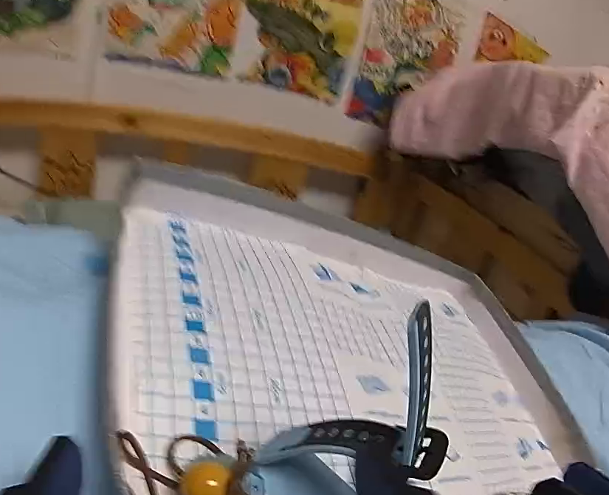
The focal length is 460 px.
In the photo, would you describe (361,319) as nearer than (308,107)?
Yes

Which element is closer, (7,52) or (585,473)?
(585,473)

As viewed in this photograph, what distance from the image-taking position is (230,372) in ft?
0.68

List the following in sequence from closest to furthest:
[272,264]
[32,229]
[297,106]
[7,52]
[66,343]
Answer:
[66,343], [32,229], [272,264], [7,52], [297,106]

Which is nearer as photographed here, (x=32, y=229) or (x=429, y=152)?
(x=32, y=229)

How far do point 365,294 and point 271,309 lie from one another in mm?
106

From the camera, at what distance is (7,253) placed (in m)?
0.19

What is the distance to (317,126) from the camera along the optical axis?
40.32 inches

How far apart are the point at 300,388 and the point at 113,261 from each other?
0.11m

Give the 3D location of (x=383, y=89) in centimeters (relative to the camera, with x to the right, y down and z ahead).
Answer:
(19.7, -37.6, 103.0)

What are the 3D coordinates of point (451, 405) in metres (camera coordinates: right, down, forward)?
(0.104, 0.103, 0.287)

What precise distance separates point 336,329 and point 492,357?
191 millimetres

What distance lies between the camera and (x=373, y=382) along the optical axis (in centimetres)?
26.4

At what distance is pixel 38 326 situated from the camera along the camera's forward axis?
16.4 centimetres

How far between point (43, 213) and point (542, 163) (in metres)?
0.88

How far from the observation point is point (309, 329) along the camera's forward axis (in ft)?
0.88

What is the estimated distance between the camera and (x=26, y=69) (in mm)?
757

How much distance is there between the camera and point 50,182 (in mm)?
832

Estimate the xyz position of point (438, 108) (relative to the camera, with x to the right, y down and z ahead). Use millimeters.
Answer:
(278, -285, 870)

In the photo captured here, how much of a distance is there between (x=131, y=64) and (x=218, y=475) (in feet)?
2.92

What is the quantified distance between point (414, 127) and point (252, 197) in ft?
2.23

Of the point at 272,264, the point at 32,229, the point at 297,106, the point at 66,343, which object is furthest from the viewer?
the point at 297,106

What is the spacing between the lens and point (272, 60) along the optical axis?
0.93m
